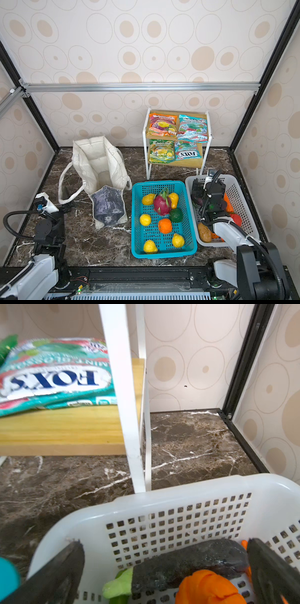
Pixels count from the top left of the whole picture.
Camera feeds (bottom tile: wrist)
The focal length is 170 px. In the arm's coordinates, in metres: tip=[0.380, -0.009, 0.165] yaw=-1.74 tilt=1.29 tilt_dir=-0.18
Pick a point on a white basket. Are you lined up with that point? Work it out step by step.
White basket: at (185, 495)
Going straight down, the gripper lands at: (160, 593)
Offset right in the picture ≈ 0.024 m
Offset up in the picture ≈ 0.064 m
Picture right, in the arm's axes = (cos(yaw), sin(yaw)) = (cos(-1.74), sin(-1.74)) = (-0.168, -0.986)
Picture up, in the arm's axes = (-sin(yaw), cos(yaw)) = (0.986, -0.168)
Move = offset right * picture right + offset up * picture up = 0.024 * (-0.168, -0.986) + 0.064 * (0.986, -0.168) = (0.059, -0.034) m
New position = tip + move = (0.380, -0.009) + (0.059, -0.034) = (0.439, -0.043) m
Length of the move = sqrt(0.059^2 + (-0.034)^2) = 0.068 m
Lined up (within 0.02 m)? 0.068 >= 0.02, so no
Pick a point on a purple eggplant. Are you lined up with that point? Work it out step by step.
Purple eggplant: at (187, 560)
Going straight down, the gripper lands at: (160, 593)
Offset right in the picture ≈ 0.030 m
Offset up in the picture ≈ 0.025 m
Picture right, in the arm's axes = (cos(yaw), sin(yaw)) = (cos(-1.74), sin(-1.74)) = (-0.168, -0.986)
Picture up, in the arm's axes = (-sin(yaw), cos(yaw)) = (0.986, -0.168)
Move = offset right * picture right + offset up * picture up = 0.030 * (-0.168, -0.986) + 0.025 * (0.986, -0.168) = (0.020, -0.034) m
New position = tip + move = (0.380, -0.009) + (0.020, -0.034) = (0.400, -0.043) m
Length of the move = sqrt(0.020^2 + (-0.034)^2) = 0.039 m
Lined up (within 0.02 m)? 0.039 >= 0.02, so no
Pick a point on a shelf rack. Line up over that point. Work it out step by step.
Shelf rack: at (42, 434)
Going straight down, the gripper lands at: (160, 593)
Offset right in the picture ≈ -0.100 m
Offset up in the picture ≈ 0.076 m
Picture right, in the arm's axes = (cos(yaw), sin(yaw)) = (cos(-1.74), sin(-1.74)) = (-0.168, -0.986)
Picture up, in the arm's axes = (-sin(yaw), cos(yaw)) = (0.986, -0.168)
Move = offset right * picture right + offset up * picture up = -0.100 * (-0.168, -0.986) + 0.076 * (0.986, -0.168) = (0.092, 0.086) m
New position = tip + move = (0.380, -0.009) + (0.092, 0.086) = (0.472, 0.077) m
Length of the move = sqrt(0.092^2 + 0.086^2) = 0.126 m
Lined up already (within 0.02 m)? 0.126 >= 0.02, so no
